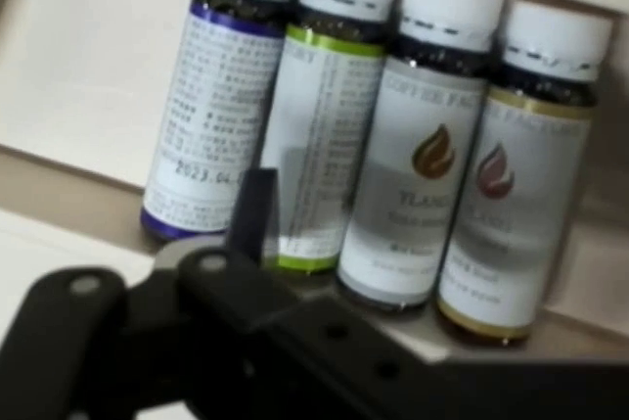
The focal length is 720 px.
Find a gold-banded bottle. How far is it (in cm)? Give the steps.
Pixel: (520, 193)
Edges: (480, 335), (567, 8)
Size in the image = √((567 − 480)² + (335 − 8)²) = 338 px
Real size ≈ 8.0 cm
Distance = focal length × real size ÷ size in the image = 720 × 8.0 ÷ 338 = 17.0 cm
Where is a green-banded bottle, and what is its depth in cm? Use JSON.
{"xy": [326, 136], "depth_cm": 17.0}
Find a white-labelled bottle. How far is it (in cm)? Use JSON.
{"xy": [417, 174], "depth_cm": 16.8}
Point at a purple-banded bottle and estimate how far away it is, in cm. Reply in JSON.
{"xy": [218, 96], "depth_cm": 17.0}
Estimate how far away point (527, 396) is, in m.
0.09
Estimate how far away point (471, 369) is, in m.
0.09
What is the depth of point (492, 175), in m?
0.17
